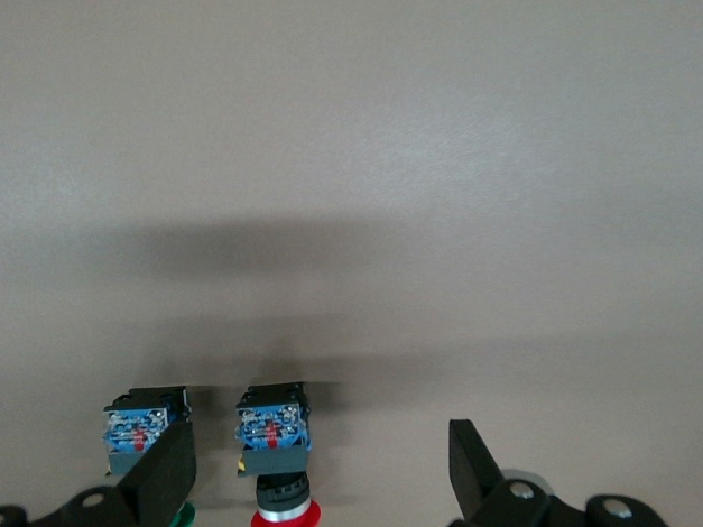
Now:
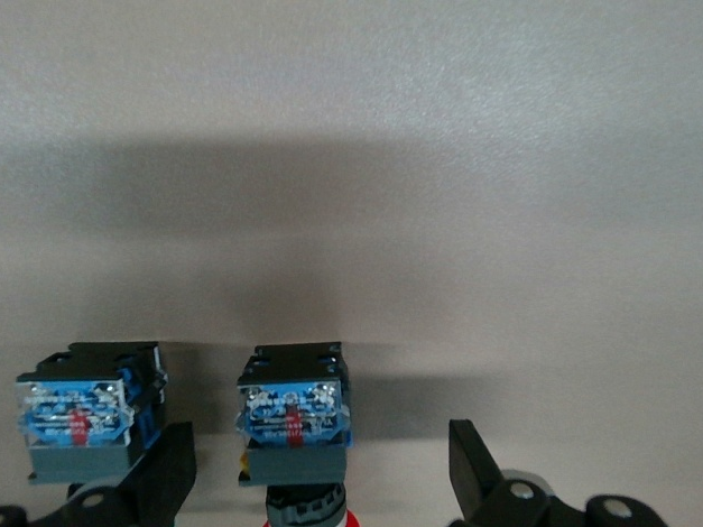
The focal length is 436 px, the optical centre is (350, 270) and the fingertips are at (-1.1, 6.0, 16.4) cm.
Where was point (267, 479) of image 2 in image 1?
[256, 470]
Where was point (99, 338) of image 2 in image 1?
[148, 384]
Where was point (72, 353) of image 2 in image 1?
[132, 394]
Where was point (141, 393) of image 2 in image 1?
[176, 418]
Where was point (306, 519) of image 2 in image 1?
[281, 498]
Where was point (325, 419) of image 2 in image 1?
[290, 429]
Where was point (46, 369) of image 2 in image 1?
[118, 403]
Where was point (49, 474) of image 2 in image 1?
[119, 472]
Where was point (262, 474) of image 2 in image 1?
[253, 467]
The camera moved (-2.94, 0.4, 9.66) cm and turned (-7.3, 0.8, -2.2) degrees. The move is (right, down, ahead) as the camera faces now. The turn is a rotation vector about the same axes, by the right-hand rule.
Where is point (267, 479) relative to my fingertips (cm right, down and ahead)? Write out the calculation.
Match in image 1: (256, 470)
Lens distortion: small
Without the rotation = (256, 470) rotated by (7.3, -0.8, 2.2) degrees = (248, 403)
Shift in y = 403 - 479 = -76 px
Pixels from centre = 403 - 270 = 133 px
Depth = (focal length * move down - pixels from centre * move ahead) / shift = (436 * 0.4 - 133 * 9.66) / (-76) = (174.4 - 1284.78) / (-76) = -1110.38 / (-76) = 14.6 cm
Right of the camera = (x - centre x) * depth / focal length = (267 - 350) * 14.6 / 436 = -2.8 cm
Down from the camera = (y - centre y) * depth / focal length = (479 - 270) * 14.6 / 436 = 7.0 cm
From the fingertips = (right, down, depth) - fingertips = (-2.8, 7.0, 14.6) - (-1.1, 6.0, 16.4) = (-1.7, 1.0, -1.8) cm
Would closing now pinch that exact spot? yes
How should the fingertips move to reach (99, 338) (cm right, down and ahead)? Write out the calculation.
Match in image 1: (148, 384)
Lens distortion: small
Without the rotation = (148, 384) rotated by (7.3, -0.8, 2.2) degrees = (142, 319)
Shift in x = 142 - 99 = 43 px
Pixels from centre = 142 - 350 = -208 px
Depth = (focal length * move right - pixels from centre * move ahead) / shift = (436 * (-2.94) - (-208) * 9.66) / 43 = (-1281.84 - (-2009.28)) / 43 = 727.44 / 43 = 16.9 cm
Right of the camera = (x - centre x) * depth / focal length = (99 - 350) * 16.9 / 436 = -9.7 cm
Down from the camera = (y - centre y) * depth / focal length = (338 - 270) * 16.9 / 436 = 2.6 cm
From the fingertips = (right, down, depth) - fingertips = (-9.7, 2.6, 16.9) - (-1.1, 6.0, 16.4) = (-8.6, -3.4, 0.5) cm
Would closing now pinch that exact spot? no
